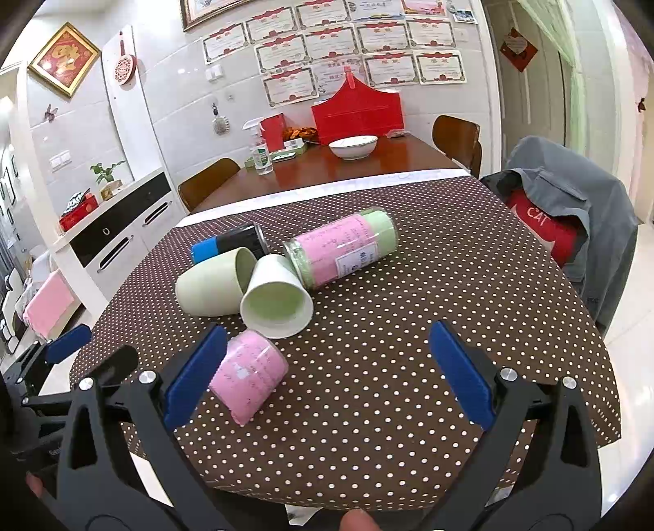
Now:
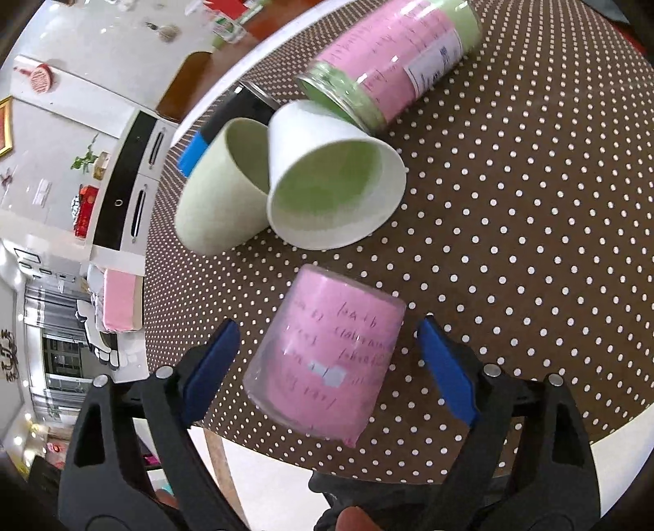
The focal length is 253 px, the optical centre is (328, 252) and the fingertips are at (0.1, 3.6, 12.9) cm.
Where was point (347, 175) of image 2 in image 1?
[285, 303]
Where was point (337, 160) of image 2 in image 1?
[283, 294]
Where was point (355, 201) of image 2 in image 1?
[284, 319]
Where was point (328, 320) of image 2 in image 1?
[250, 349]
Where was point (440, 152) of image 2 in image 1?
[339, 309]
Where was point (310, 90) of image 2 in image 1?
[286, 252]
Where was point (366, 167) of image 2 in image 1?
[296, 303]
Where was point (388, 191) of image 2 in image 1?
[302, 319]
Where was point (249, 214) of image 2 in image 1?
[230, 301]
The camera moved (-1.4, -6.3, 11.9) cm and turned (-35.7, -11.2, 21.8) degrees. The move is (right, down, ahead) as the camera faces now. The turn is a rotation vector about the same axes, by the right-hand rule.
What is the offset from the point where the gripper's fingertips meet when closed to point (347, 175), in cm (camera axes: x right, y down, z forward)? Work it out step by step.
Match in image 1: (285, 303)
Lens distortion: too large to triangulate
Depth by eye ≈ 14.8 cm
Right of the camera ≈ 1.2 cm
Down from the camera ≈ -4.7 cm
Offset = (right, down, depth) − fingertips = (1.2, -4.7, 14.8) − (0.1, 3.6, 12.9) = (1.1, -8.3, 1.9) cm
Is that point where the fingertips would close? no
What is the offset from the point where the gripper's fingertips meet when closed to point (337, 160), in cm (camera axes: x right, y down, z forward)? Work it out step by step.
Match in image 1: (283, 294)
Lens distortion: too large to triangulate
Depth by eye ≈ 13.7 cm
Right of the camera ≈ 0.5 cm
Down from the camera ≈ -5.2 cm
Offset = (right, down, depth) − fingertips = (0.5, -5.2, 13.7) − (0.1, 3.6, 12.9) = (0.4, -8.8, 0.8) cm
Is that point where the fingertips would close? no
